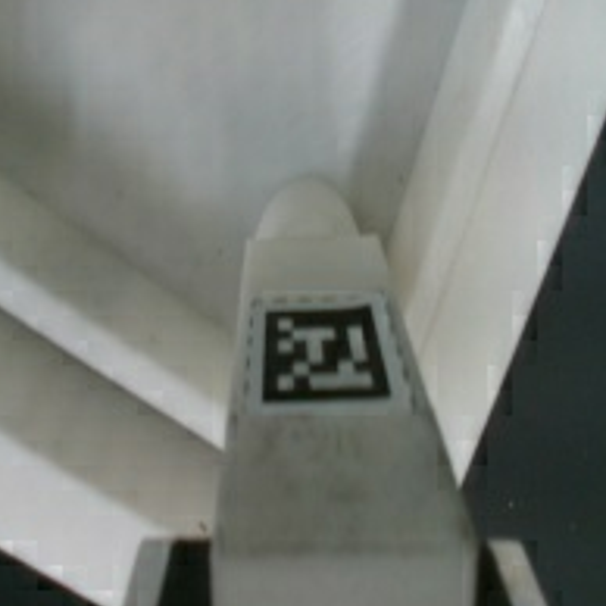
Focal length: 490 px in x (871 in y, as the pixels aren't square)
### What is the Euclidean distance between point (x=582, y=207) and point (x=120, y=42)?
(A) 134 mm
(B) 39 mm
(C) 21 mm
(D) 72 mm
A

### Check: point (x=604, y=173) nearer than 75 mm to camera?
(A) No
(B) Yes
A

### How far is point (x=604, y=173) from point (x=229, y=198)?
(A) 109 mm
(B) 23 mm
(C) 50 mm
A

